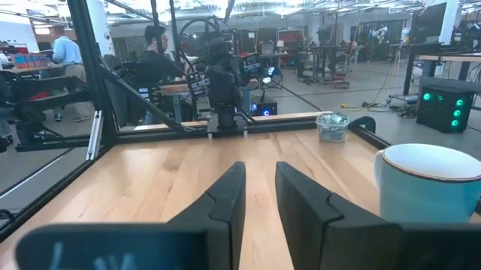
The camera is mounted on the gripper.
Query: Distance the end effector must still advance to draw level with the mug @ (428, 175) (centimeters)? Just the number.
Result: 12.2
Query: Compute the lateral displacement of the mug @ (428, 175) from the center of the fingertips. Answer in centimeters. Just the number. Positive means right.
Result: 18.3
